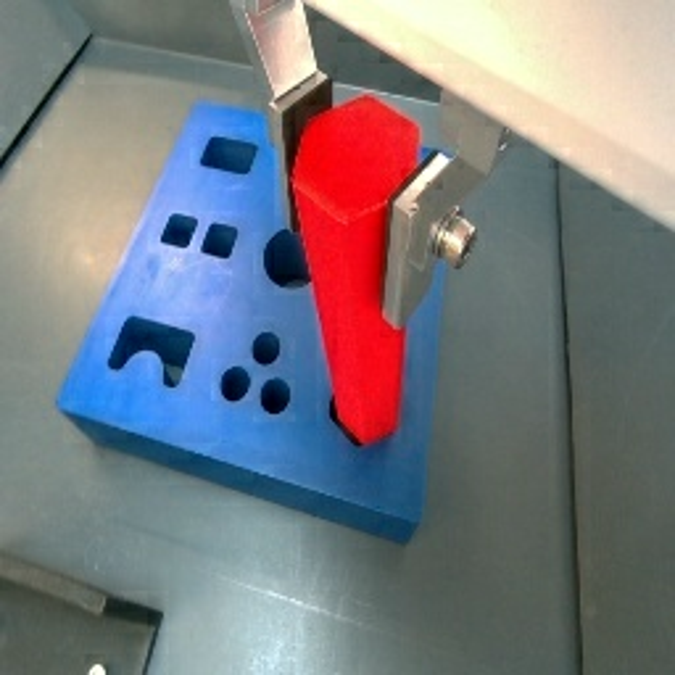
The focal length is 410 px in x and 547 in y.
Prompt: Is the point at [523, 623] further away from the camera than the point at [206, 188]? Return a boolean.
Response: False

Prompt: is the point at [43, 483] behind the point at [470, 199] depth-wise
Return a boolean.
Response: False

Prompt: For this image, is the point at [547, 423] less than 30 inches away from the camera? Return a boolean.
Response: True

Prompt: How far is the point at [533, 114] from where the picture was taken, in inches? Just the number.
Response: 2.8

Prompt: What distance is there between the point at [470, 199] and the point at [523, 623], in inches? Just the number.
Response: 10.6

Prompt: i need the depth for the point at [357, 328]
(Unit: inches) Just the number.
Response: 5.7

